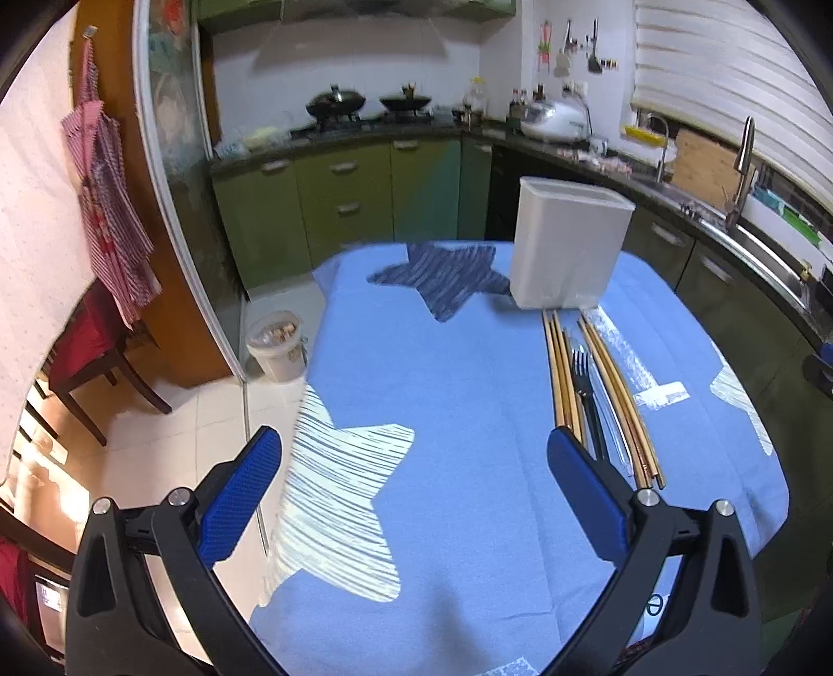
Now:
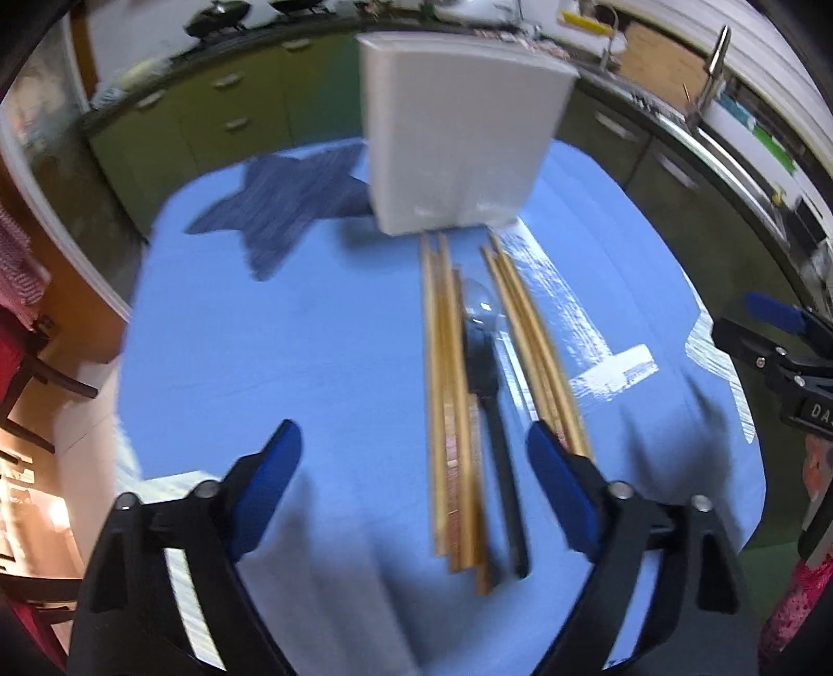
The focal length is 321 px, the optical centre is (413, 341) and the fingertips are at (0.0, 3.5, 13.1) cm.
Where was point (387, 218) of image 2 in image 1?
[523, 298]
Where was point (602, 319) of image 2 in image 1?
[651, 365]
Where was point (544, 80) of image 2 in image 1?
[617, 214]
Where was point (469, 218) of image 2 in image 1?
[570, 303]
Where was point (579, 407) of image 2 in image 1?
[639, 411]
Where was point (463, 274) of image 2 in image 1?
[568, 334]
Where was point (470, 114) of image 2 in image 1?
[577, 237]
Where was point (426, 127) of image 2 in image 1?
[554, 244]
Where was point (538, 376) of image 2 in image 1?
[614, 391]
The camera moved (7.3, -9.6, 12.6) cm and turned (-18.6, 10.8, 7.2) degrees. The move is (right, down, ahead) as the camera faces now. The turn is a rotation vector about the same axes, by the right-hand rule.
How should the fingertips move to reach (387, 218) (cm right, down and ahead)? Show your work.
Match in image 1: (523, 298)
Lens distortion: too large to triangulate
Depth by eye ≈ 23.9 cm
Right of the camera ≈ -2.0 cm
Down from the camera ≈ -9.7 cm
From the fingertips = (right, down, depth) − fingertips = (-2.0, -9.7, 23.9) − (0.0, 3.5, 13.1) = (-2.0, -13.2, 10.8) cm
Between the fingers? no
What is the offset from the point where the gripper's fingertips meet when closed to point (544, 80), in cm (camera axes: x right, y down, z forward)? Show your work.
Match in image 1: (617, 214)
Lens distortion: too large to triangulate
Depth by eye ≈ 14.3 cm
Right of the camera ≈ 8.5 cm
Down from the camera ≈ -16.9 cm
From the fingertips = (right, down, depth) − fingertips = (8.5, -16.9, 14.3) − (0.0, 3.5, 13.1) = (8.5, -20.4, 1.2) cm
Between the fingers? no
